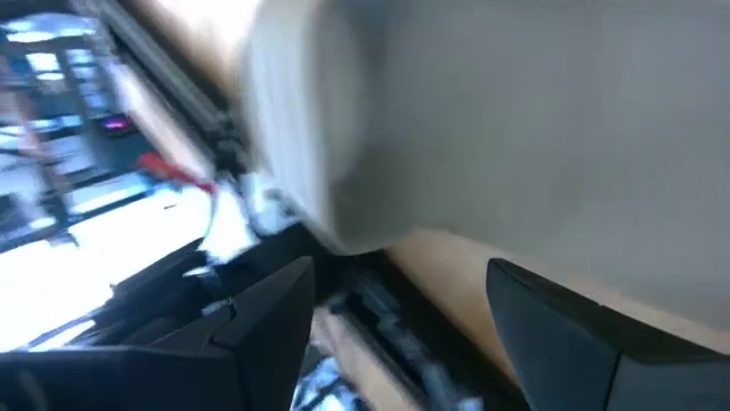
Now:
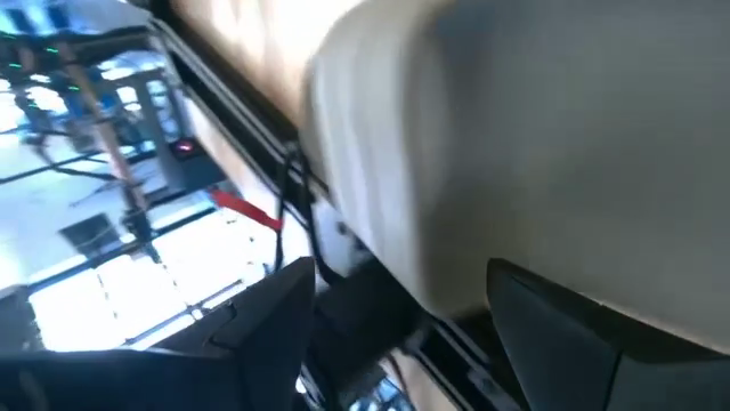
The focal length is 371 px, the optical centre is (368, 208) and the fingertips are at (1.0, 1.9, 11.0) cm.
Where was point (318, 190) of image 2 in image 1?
[251, 159]
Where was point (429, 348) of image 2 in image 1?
[352, 301]
